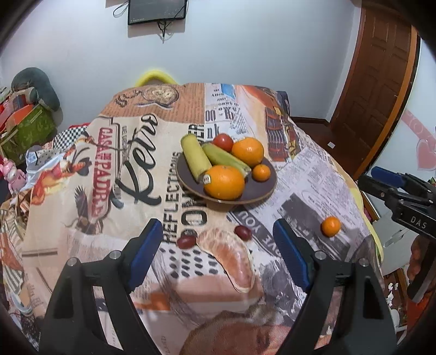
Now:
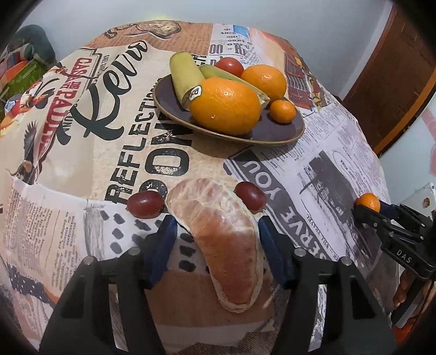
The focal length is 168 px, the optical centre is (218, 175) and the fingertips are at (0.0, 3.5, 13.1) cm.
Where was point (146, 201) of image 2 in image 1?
[186, 241]
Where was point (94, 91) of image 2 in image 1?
[129, 167]
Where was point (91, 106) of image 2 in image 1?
[131, 179]
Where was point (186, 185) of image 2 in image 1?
[207, 232]
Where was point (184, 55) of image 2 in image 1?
[191, 139]
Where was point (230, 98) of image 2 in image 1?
[227, 183]
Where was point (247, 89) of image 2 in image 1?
[236, 174]
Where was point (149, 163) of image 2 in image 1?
[183, 219]
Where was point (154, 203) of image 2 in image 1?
[191, 242]
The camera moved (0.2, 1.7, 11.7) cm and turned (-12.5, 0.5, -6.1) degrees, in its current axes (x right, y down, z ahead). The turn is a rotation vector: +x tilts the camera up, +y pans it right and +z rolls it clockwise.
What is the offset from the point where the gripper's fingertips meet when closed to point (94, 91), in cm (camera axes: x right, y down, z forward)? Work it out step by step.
In image 1: (129, 167)
Lens distortion: too large to triangulate
Depth by eye ≈ 15.9 cm
Right of the camera ≈ -16.8 cm
Down from the camera ≈ -11.3 cm
Offset = (right, down, depth) - fingertips = (-16.8, -11.3, 15.9) - (0.0, 3.5, 13.1) = (-16.8, -14.8, 2.8) cm
Is that point where the fingertips would close? no
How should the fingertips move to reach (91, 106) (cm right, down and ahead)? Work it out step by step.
In image 1: (131, 179)
Lens distortion: too large to triangulate
Depth by eye ≈ 15.3 cm
Right of the camera ≈ -16.1 cm
Down from the camera ≈ -8.8 cm
Offset = (right, down, depth) - fingertips = (-16.1, -8.8, 15.3) - (0.0, 3.5, 13.1) = (-16.1, -12.3, 2.2) cm
Is that point where the fingertips would close? no
